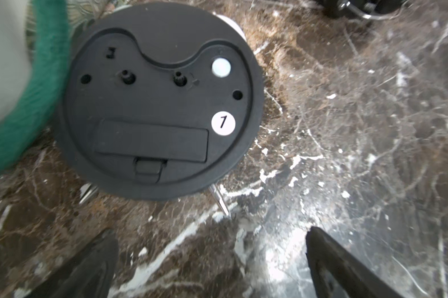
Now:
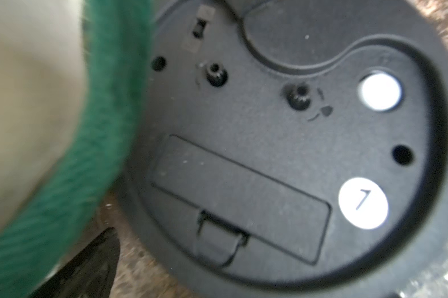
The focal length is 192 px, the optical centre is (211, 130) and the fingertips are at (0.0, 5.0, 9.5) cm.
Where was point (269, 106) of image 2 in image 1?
[164, 88]
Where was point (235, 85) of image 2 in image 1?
[140, 81]
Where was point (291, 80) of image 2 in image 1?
[174, 71]
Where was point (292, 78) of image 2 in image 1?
[175, 70]
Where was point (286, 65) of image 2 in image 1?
[169, 63]
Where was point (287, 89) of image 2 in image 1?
[172, 76]
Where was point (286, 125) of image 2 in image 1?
[175, 95]
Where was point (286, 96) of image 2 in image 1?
[173, 80]
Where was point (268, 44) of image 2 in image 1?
[155, 53]
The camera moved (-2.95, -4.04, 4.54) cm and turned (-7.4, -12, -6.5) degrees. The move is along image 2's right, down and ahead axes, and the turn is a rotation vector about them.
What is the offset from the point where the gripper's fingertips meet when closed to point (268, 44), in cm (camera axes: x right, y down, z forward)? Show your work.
In image 1: (155, 53)
Lens distortion: small
Corrected for the turn = (155, 53) rotated by (7.4, 12, 6.5) degrees = (205, 22)
Shift in x = 205 - 268 = -63 px
Pixels from centre = 205 - 211 = -6 px
Depth = (focal length * move right - pixels from centre * move ahead) / shift = (192 * (-2.95) - (-6) * 4.54) / (-63) = (-566.4 - (-27.24)) / (-63) = -539.16 / (-63) = 8.6 cm
Right of the camera: about 2.5 cm
Down from the camera: about -3.6 cm
Offset = (right, down, depth) - fingertips = (2.5, -3.6, 8.6) - (0.0, 5.0, 9.5) = (2.5, -8.6, -0.9) cm
Between the fingers? no
